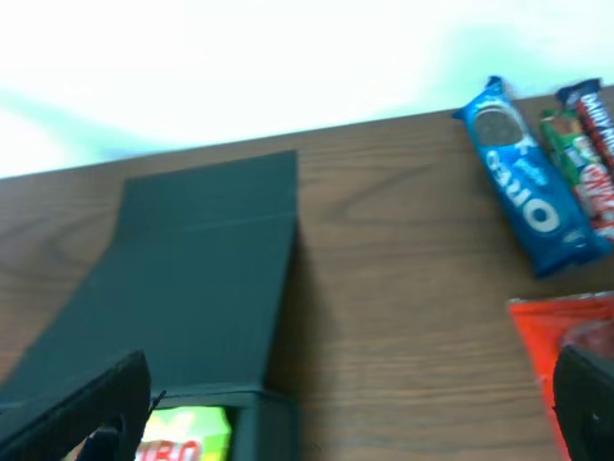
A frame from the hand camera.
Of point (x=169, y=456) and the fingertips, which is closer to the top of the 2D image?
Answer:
the fingertips
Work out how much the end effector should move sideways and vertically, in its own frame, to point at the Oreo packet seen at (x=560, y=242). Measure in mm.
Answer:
157 mm right; 64 mm down
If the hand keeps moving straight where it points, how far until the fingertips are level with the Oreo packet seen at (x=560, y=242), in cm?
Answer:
20.2 cm
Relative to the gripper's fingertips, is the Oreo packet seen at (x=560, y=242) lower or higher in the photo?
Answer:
higher
